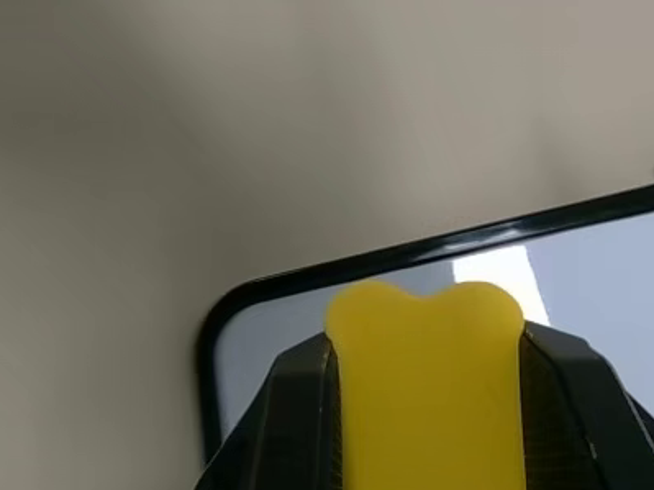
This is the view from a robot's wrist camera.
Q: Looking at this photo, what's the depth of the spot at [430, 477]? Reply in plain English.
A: The distance between the lens and the spot at [430, 477] is 7.7 cm.
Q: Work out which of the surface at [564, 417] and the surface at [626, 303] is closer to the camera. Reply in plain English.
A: Out of the surface at [564, 417] and the surface at [626, 303], closest to the camera is the surface at [564, 417].
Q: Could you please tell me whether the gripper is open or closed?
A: Its jaws are apart, with a yellow object between them.
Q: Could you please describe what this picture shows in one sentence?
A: A gripper with dark jaws and a yellow object between them is above a smooth, pale bluish panel with a black rim, which lies against a plain greyish-beige surface.
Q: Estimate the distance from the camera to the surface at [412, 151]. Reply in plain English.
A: The estimated depth of the surface at [412, 151] from the camera is 16.6 cm.
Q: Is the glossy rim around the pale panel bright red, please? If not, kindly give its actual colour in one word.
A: Black
